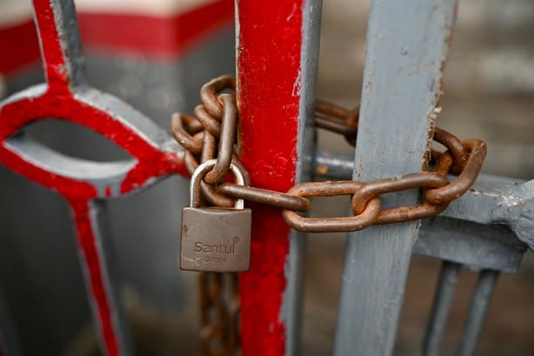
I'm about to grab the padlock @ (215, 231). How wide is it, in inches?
1.2 inches
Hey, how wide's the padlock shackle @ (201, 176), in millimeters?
25 millimeters
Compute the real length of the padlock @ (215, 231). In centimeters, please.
5.2 centimeters
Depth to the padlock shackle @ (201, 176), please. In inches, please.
11.3 inches
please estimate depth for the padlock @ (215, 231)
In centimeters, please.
29.2 centimeters
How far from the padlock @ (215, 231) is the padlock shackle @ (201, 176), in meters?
0.027 meters
